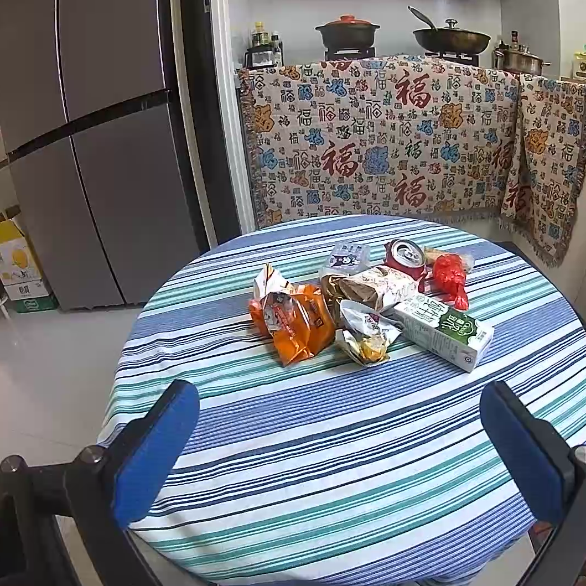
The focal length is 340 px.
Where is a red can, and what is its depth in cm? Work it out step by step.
Position in the image: (405, 255)
Edge pixels: (385, 244), (425, 269)
Apparent span = √((425 − 385)² + (269 − 244)²) = 47 px
Physical span ≈ 6.7 cm
Depth = focal length × physical span / apparent span = 340 × 6.7 / 47 = 48.5 cm
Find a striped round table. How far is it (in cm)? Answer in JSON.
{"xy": [344, 451], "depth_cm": 28.2}
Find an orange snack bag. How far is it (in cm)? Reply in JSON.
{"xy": [297, 321], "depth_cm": 37.3}
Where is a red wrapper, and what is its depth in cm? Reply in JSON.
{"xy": [450, 274], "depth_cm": 46.6}
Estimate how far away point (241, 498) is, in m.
0.239
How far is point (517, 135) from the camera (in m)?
0.998
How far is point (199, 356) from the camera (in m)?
0.387
